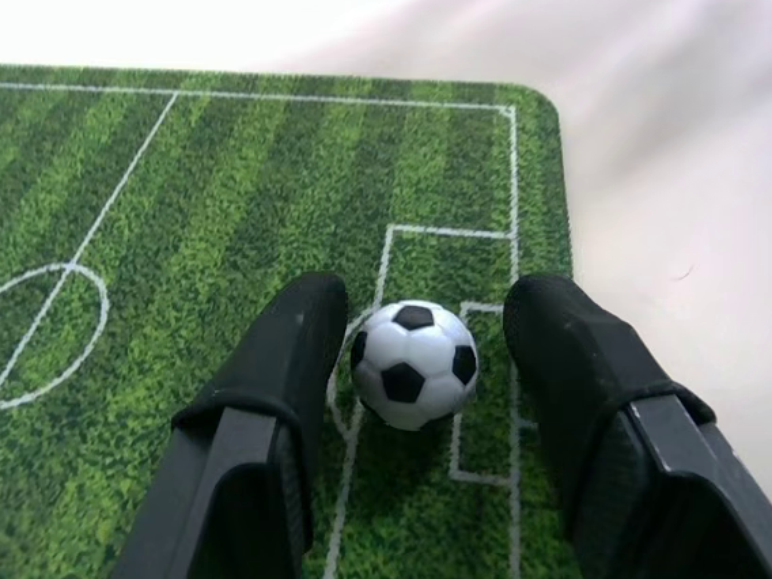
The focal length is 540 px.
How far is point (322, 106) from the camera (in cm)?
16.4
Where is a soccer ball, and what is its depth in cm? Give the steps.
Position in the image: (413, 359)
Edges: (356, 388), (470, 336)
Size in the image = √((470 - 356)² + (388 - 336)²) = 125 px
Physical size ≈ 2.3 cm
Distance from the camera = focal length × physical size / size in the image = 540 × 2.3 / 125 = 9.9 cm
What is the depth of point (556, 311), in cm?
8.9
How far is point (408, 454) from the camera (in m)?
0.095
